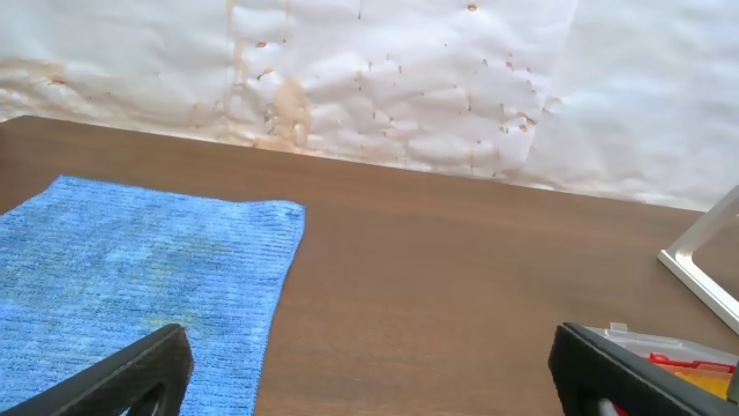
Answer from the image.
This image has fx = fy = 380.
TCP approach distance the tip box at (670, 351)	189 mm
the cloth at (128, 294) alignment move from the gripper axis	205 mm left, 127 mm down
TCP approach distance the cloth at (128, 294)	162 mm
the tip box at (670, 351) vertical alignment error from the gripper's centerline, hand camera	191 mm down
